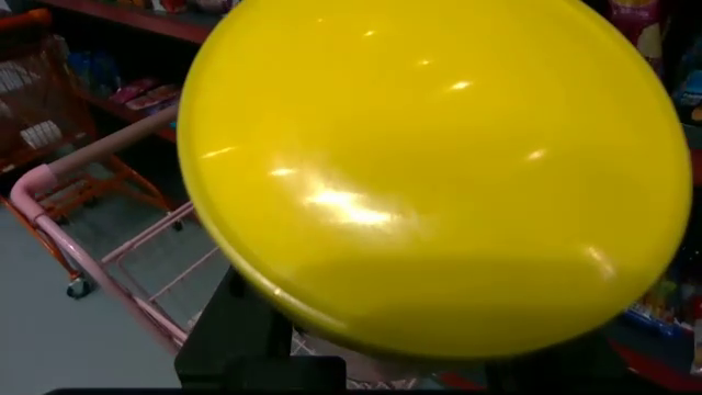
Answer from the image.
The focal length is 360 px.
Between the spot at (75,119) and the spot at (13,284), what's the distance? In metres, please. Return JSON. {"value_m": 0.73}
Tell me which of the spot at (135,136) and the spot at (13,284) sits nearer to the lens. Return JSON. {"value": "spot at (135,136)"}
From this vantage point, how far off is the spot at (58,375)? In metres, please. Return JSON. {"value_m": 1.23}
